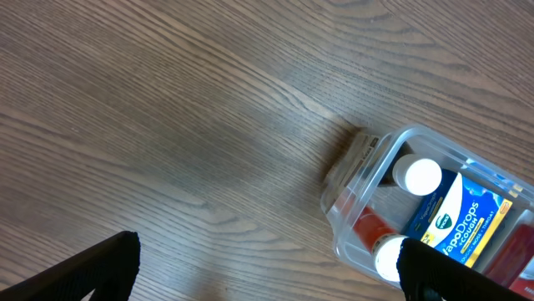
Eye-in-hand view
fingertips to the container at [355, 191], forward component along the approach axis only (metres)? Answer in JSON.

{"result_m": 0.127}

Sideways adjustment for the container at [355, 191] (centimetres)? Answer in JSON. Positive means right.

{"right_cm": 7.7}

